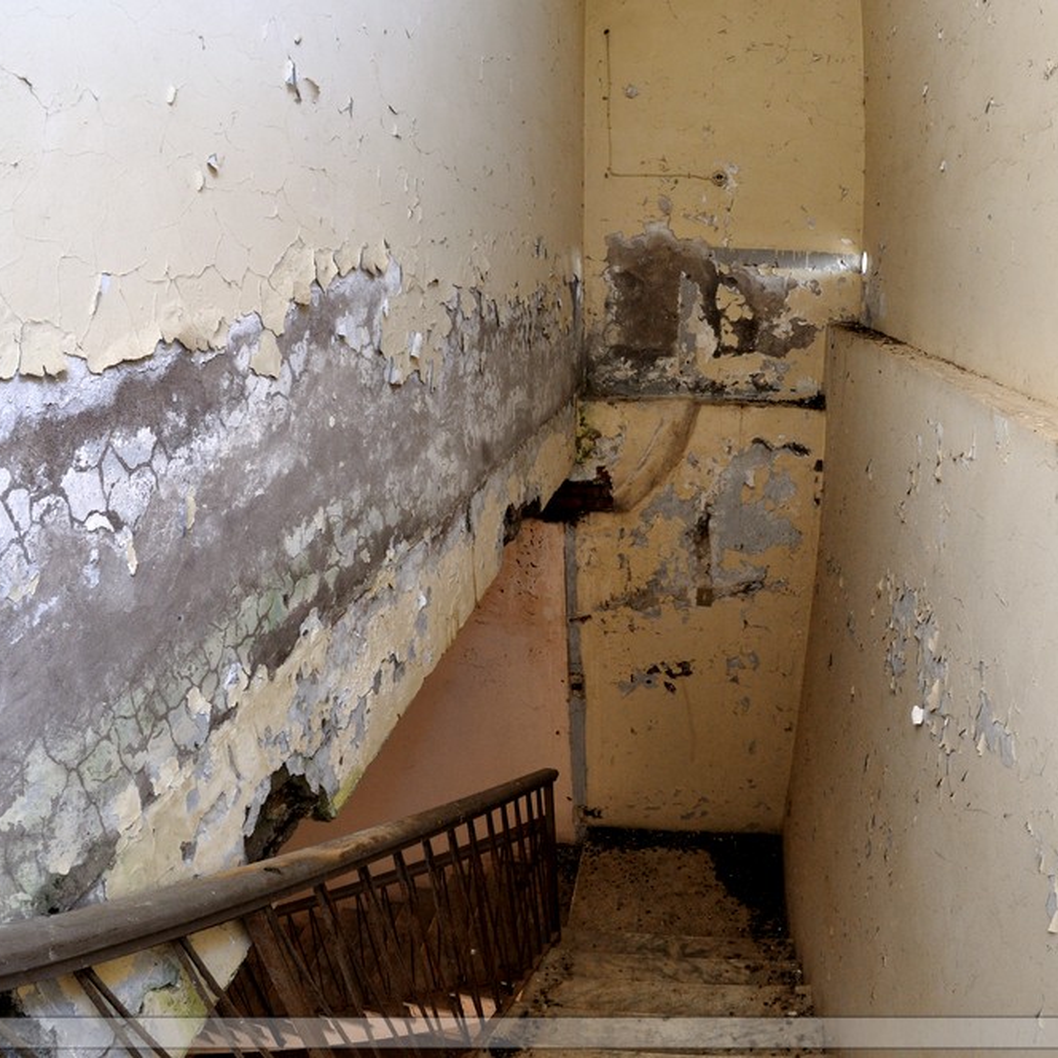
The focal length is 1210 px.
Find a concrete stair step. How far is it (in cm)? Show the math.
Location: (662, 998)
Endpoints: (515, 1004), (811, 1004)
Size in the image = 811 - 515 = 296 px
Real size: about 98.0 cm
Depth = focal length * real size / size in the image = 1210 * 98.0 / 296 = 400.6 cm
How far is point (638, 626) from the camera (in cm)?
530.3
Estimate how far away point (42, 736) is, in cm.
189.2
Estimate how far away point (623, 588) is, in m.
5.241
